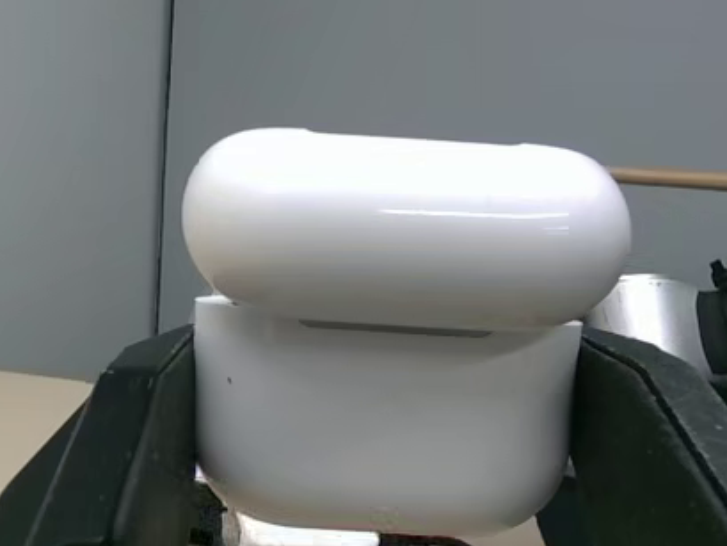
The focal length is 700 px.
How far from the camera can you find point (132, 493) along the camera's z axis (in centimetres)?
6.2

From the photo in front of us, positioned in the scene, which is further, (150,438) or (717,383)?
(717,383)

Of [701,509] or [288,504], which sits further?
[288,504]

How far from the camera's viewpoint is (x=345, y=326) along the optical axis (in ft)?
0.28

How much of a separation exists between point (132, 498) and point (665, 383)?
0.06 metres

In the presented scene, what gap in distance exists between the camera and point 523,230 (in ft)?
0.25

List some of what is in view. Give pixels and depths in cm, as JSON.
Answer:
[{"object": "white case", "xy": [400, 344], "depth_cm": 8.6}]

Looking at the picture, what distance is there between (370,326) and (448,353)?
0.01m

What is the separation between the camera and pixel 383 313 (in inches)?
3.15

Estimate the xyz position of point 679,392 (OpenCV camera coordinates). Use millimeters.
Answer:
(34, 13, 76)

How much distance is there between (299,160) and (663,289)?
0.966ft

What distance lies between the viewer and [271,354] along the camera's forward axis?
3.38 inches

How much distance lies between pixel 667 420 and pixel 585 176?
27 mm

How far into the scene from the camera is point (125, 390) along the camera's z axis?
7.5 centimetres

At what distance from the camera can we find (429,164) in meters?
0.08

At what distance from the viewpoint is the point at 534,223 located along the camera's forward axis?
0.251 ft

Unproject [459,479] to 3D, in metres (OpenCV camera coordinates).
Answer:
(0.012, 0.026, 0.088)
